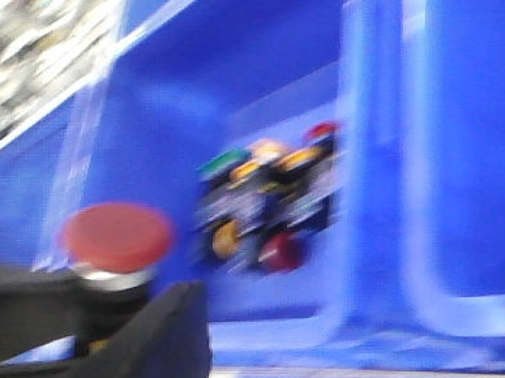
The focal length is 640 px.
1. Depth estimate for the red button at (x=120, y=239), please. (Unit: inches) Format: JSON
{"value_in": 9.1}
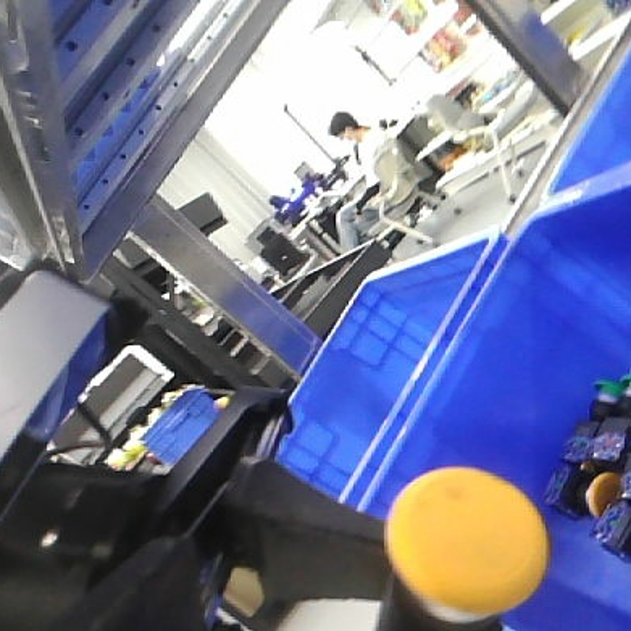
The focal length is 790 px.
2. Depth estimate for the yellow button at (x=468, y=539), please. (Unit: inches) Format: JSON
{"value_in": 7.2}
